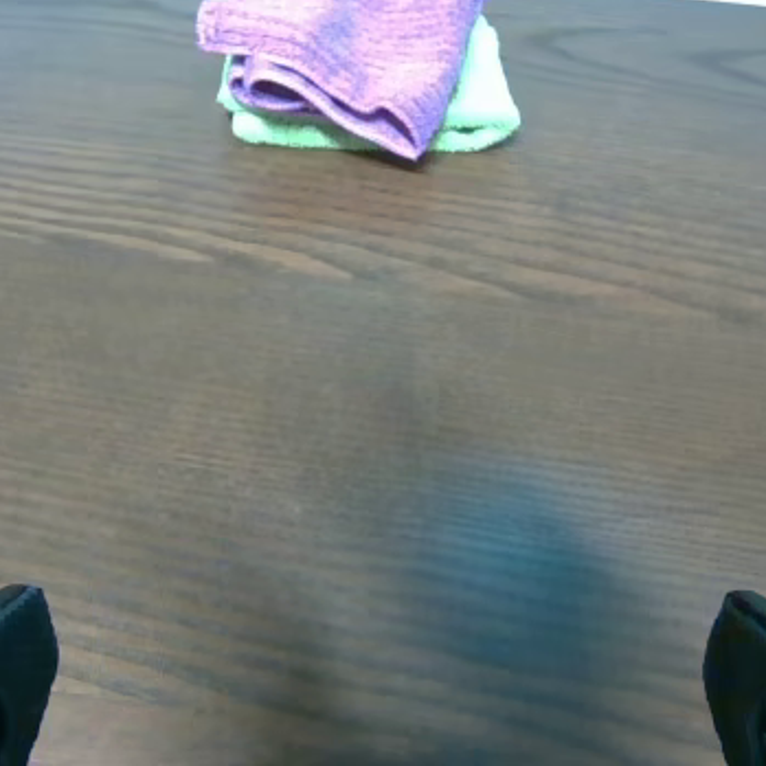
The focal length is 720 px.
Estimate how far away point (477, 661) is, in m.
0.207
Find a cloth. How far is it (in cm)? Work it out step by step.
Position in the image: (341, 42)
Opposite edges: (229, 68), (459, 68)
Apparent size = 459 − 229 = 230 px
True size ≈ 11.3 cm
Distance = focal length × true size / apparent size = 720 × 11.3 / 230 = 35.4 cm
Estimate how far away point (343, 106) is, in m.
0.335
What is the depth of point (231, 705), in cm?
19.6
